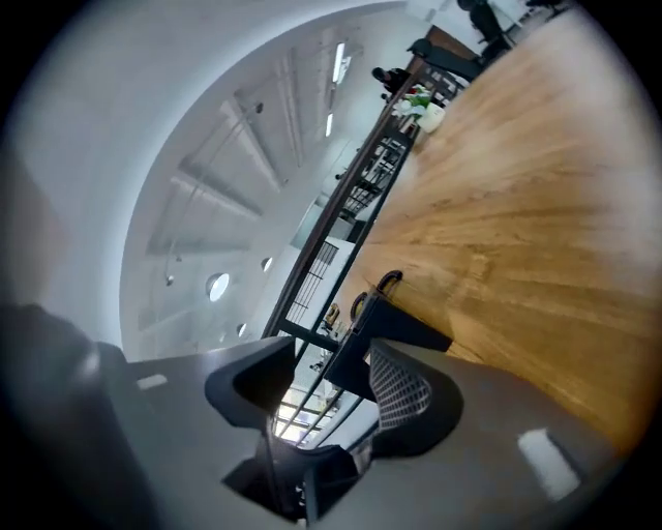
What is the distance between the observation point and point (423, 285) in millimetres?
235

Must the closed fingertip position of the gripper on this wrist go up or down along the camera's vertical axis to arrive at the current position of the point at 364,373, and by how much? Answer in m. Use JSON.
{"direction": "down", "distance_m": 0.071}

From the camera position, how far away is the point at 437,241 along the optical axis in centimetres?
24.9

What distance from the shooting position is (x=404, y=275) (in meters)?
0.298

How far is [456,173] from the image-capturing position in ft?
0.851

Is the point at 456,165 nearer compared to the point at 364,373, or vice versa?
the point at 364,373

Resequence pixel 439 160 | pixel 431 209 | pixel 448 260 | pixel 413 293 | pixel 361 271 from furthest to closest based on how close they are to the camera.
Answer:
pixel 361 271
pixel 439 160
pixel 431 209
pixel 413 293
pixel 448 260

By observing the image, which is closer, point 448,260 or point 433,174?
point 448,260

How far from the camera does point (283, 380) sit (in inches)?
3.10

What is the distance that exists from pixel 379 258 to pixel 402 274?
0.167m

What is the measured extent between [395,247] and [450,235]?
17.8cm

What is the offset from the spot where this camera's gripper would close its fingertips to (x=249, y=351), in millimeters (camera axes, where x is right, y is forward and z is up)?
(-32, -44, 12)

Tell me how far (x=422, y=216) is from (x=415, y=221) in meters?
0.028

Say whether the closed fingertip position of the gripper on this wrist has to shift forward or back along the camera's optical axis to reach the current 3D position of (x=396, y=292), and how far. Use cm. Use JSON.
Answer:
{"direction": "forward", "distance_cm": 19.2}

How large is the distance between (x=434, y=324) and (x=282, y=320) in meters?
0.778

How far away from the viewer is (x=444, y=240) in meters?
0.232

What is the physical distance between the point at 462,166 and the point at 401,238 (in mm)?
223

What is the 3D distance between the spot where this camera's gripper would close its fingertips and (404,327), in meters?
0.095

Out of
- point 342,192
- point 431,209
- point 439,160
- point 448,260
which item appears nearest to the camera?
point 448,260

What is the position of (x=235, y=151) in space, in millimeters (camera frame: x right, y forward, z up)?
(-2097, 2623, 2394)

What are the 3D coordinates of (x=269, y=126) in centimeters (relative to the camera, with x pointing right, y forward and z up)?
(-152.2, 289.8, 326.3)

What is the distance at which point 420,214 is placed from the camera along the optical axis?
1.134ft

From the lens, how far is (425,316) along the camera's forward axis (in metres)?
0.199

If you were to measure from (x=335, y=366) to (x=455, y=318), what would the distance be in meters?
0.151

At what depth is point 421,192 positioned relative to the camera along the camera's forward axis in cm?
38.9

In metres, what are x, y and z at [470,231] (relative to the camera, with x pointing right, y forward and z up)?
(0.199, 0.184, 0.047)

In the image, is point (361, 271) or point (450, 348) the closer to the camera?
point (450, 348)
